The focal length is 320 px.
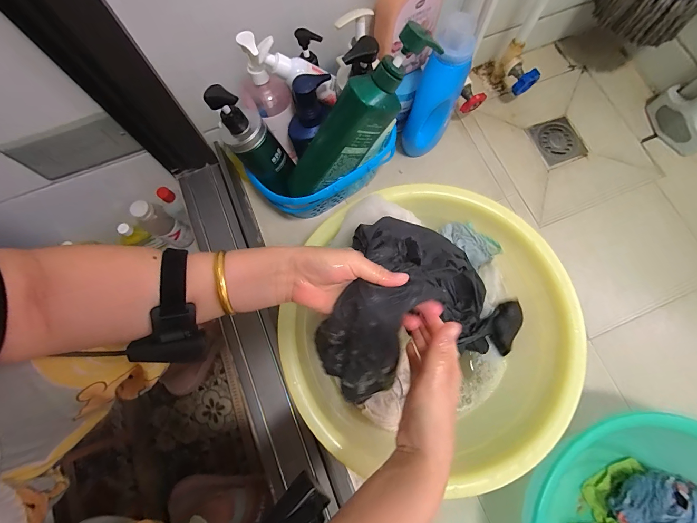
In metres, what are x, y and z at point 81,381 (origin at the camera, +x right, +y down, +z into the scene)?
(-0.273, 0.123, 0.325)

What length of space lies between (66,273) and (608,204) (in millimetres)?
841

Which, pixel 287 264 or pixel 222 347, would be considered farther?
pixel 222 347

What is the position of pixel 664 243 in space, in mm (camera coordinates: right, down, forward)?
(598, -33, 601)

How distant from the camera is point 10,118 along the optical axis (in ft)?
1.394

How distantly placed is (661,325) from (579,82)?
54.1 centimetres

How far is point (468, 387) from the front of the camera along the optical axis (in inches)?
19.82

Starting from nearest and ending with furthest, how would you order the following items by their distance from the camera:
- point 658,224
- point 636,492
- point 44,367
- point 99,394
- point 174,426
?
point 44,367, point 99,394, point 636,492, point 658,224, point 174,426

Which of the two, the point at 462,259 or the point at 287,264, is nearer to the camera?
the point at 287,264

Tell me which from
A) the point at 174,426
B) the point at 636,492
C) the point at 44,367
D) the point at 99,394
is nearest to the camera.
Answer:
the point at 44,367

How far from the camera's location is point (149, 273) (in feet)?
0.926

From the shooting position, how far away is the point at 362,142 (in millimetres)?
436

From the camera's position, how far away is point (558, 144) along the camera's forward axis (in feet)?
2.241

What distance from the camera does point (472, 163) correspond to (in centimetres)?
66.5

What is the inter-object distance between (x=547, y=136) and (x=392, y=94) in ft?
1.590

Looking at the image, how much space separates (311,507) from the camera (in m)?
0.271

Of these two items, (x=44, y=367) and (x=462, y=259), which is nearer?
(x=44, y=367)

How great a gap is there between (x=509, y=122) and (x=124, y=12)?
699 mm

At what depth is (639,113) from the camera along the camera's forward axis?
0.694m

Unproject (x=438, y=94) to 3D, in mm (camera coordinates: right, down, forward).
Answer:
(146, -270, 514)

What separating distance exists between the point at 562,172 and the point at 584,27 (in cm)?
36.4

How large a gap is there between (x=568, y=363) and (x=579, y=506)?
296mm

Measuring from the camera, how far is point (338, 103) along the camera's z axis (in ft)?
1.360
